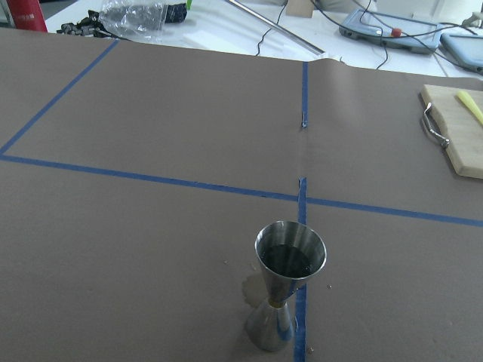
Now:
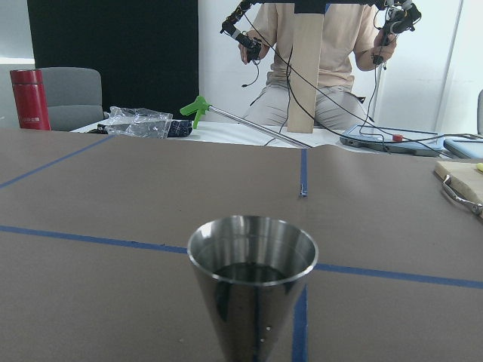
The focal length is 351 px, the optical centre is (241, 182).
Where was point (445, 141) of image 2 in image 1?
[442, 36]
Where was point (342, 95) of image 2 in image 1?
out of view
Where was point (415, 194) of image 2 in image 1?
[398, 124]
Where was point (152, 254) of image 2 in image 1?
[190, 190]
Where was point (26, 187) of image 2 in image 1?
[60, 116]
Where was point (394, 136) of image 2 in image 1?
[393, 30]
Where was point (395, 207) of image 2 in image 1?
[379, 139]
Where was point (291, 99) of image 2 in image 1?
out of view
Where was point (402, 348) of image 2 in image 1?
[366, 265]
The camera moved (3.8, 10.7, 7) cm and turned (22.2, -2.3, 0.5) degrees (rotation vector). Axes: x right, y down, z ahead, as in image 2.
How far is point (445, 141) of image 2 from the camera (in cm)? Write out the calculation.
Match in image 1: (442, 36)
Lens distortion: small
With the camera's turn undone = (442, 36) rotated by (-22.2, 2.3, -0.5) degrees = (444, 176)
Disparity in y = 176 - 141 = 35 px
Pixels from centre = 176 - 182 = -6 px
Depth = (focal length * move down - pixels from centre * move ahead) / disparity = (351 * 10.7 - (-6) * 7) / 35 = (3755.7 - (-42)) / 35 = 3797.7 / 35 = 108.5 cm
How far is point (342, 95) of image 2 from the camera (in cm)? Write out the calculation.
Match in image 1: out of view, so can't triangulate
Depth by eye: about 158.0 cm
